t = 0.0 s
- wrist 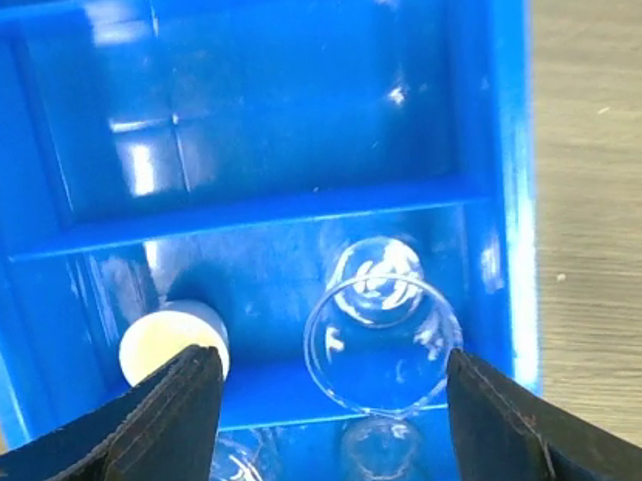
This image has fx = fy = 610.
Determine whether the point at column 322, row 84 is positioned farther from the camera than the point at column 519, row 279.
Yep

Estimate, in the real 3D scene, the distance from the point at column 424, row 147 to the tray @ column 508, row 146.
8.4 cm

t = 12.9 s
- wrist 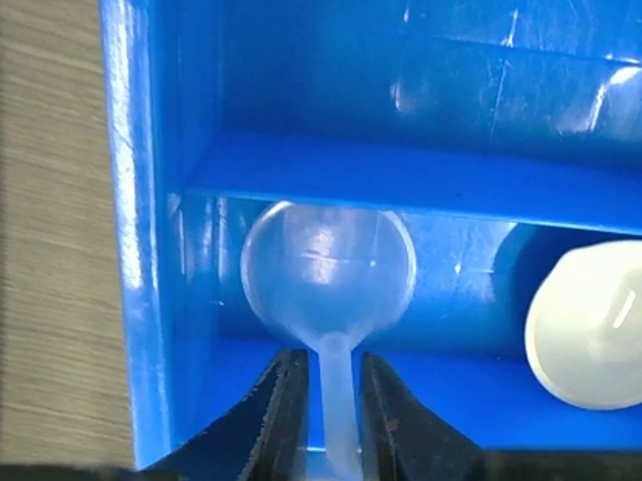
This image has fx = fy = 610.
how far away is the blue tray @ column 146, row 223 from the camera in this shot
13.0 cm

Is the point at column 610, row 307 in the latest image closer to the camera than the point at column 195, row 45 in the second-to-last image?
Yep

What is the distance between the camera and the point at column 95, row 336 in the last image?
24.4 cm

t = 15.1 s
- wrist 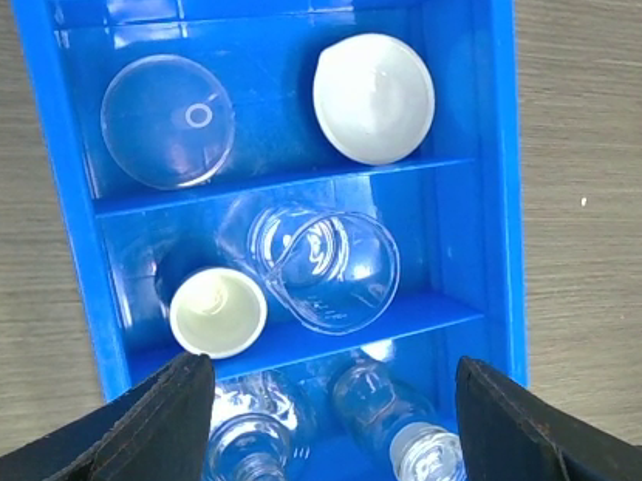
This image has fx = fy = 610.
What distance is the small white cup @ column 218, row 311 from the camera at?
29.3 cm

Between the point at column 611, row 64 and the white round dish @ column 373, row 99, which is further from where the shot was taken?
The point at column 611, row 64

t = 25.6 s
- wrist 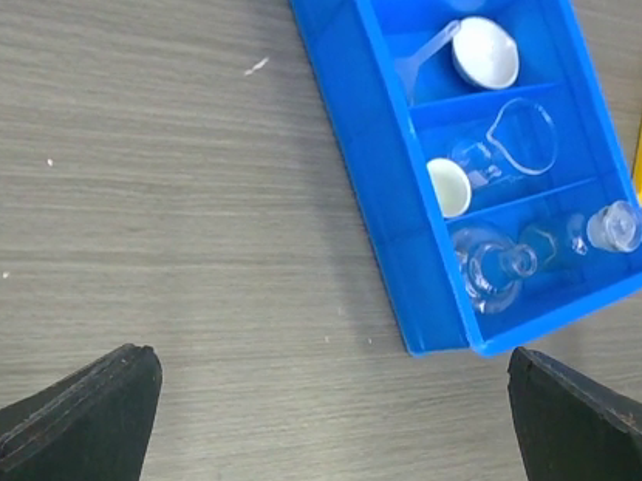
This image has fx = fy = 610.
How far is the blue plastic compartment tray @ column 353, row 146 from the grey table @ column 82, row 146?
18.0 cm

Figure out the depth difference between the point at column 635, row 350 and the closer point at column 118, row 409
42.3 cm

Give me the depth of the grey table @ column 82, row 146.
38.6 cm

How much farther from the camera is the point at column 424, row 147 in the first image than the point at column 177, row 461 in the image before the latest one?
15.9 cm

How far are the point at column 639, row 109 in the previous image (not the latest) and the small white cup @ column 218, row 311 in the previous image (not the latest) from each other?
31.5 cm

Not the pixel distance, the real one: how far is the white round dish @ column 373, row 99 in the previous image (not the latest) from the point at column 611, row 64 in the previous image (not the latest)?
18.4 cm

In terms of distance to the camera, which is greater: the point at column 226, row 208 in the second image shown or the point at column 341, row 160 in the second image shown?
The point at column 226, row 208 in the second image shown

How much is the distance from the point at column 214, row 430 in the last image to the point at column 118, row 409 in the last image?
27.1 cm

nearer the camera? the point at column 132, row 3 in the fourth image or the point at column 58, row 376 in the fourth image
The point at column 58, row 376 in the fourth image

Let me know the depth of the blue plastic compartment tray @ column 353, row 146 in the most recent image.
44.3 cm

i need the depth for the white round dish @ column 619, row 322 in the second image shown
21.1 cm

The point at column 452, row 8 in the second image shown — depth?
19.2 cm

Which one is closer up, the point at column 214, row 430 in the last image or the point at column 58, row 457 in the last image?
The point at column 58, row 457 in the last image

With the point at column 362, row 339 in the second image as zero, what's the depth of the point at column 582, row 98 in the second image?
-3.2 cm

